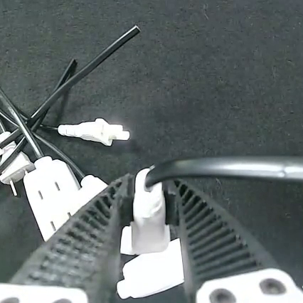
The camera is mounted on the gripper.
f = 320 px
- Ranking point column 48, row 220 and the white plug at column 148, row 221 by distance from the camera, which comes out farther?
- Point column 48, row 220 is deeper.
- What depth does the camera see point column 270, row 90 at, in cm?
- That's 22.7 centimetres.
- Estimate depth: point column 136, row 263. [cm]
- Point column 136, row 263 sits about 18.0 centimetres away.
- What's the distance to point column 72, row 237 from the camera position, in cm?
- About 9.7 centimetres.
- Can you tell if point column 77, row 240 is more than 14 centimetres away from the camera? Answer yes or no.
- no
